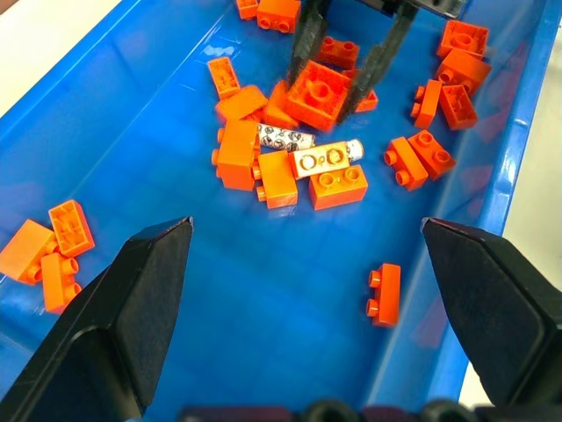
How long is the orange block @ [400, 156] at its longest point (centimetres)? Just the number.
3.2
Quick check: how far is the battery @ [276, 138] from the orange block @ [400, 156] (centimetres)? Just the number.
7.6
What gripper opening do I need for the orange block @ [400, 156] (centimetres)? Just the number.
1.4
